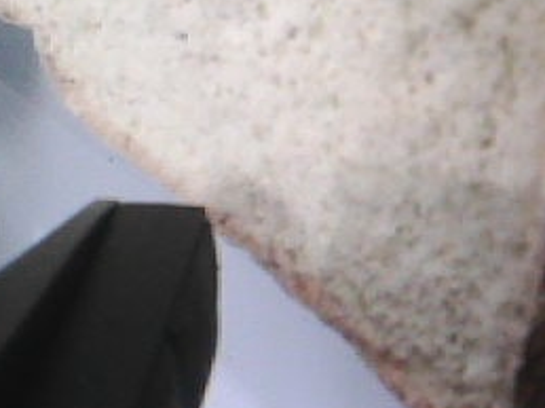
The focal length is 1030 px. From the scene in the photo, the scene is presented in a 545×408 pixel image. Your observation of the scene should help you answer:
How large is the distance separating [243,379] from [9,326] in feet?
0.52

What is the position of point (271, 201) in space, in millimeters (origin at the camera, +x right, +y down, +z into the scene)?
(0, 0, 137)

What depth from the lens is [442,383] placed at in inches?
4.78

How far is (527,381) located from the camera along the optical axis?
11.3 centimetres

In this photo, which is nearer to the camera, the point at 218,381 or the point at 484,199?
the point at 484,199

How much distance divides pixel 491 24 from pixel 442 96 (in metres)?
0.01

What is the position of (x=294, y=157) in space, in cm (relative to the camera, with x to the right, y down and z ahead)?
(0.3, -0.6, 13.1)

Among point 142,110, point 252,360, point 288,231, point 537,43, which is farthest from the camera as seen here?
point 252,360

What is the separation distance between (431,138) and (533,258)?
1.7 centimetres

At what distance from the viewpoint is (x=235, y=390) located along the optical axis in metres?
0.25

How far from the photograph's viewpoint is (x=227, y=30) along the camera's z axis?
5.29 inches

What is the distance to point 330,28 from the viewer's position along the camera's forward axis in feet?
0.39

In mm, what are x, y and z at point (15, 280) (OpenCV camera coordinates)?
(-23, 6, 99)

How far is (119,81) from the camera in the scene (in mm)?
159

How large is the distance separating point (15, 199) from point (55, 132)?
0.04 metres

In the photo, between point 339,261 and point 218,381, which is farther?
point 218,381

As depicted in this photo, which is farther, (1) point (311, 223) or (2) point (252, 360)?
(2) point (252, 360)

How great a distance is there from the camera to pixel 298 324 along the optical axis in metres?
0.22

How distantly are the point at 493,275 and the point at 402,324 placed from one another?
1.7cm

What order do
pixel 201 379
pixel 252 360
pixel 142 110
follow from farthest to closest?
pixel 252 360 > pixel 142 110 > pixel 201 379

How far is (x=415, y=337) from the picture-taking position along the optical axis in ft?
0.40

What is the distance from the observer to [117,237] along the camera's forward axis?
11.2cm

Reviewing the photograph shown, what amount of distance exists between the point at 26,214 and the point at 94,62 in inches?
5.83
